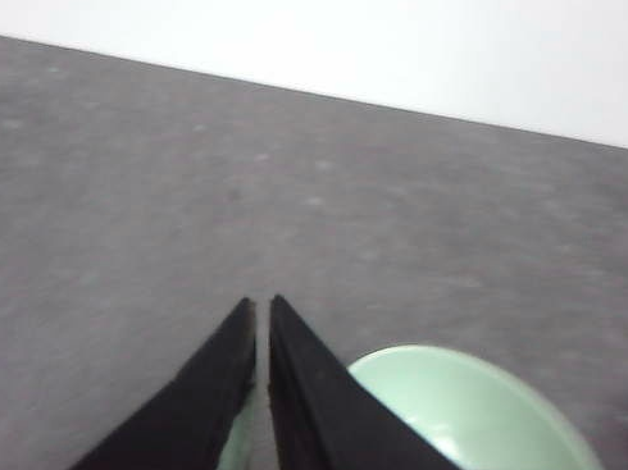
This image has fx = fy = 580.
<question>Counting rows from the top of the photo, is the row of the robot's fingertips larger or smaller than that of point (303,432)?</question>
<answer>Smaller</answer>
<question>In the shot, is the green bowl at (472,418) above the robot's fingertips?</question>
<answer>No</answer>
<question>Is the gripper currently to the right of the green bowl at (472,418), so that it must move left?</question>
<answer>No</answer>
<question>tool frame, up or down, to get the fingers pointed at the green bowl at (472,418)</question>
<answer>Down</answer>
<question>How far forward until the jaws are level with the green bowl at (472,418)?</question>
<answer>16.0 centimetres</answer>
